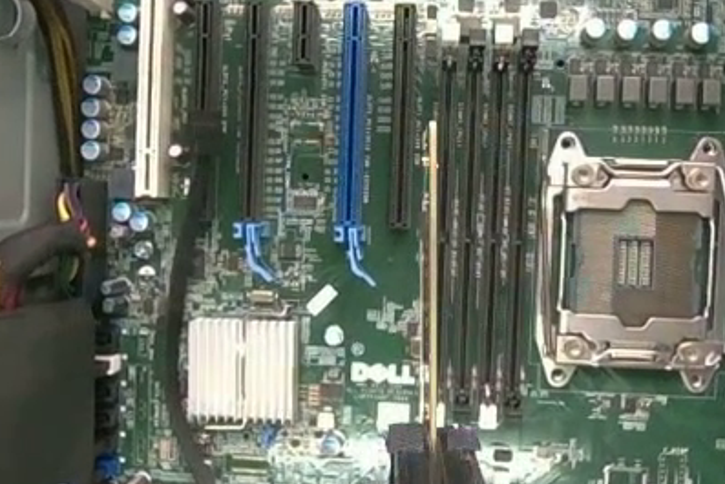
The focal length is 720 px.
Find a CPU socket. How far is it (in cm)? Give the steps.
Pixel: (634, 229)
Opposite edges: (630, 367), (638, 159)
Apparent size = √((638 − 630)² + (367 − 159)²) = 208 px
Real size ≈ 8.3 cm
Distance = focal length × real size ÷ apparent size = 720 × 8.3 ÷ 208 = 28.7 cm
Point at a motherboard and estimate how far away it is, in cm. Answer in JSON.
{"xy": [535, 181], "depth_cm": 29.2}
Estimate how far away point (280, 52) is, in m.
0.30
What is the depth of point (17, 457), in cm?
23.1
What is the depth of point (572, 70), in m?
0.29
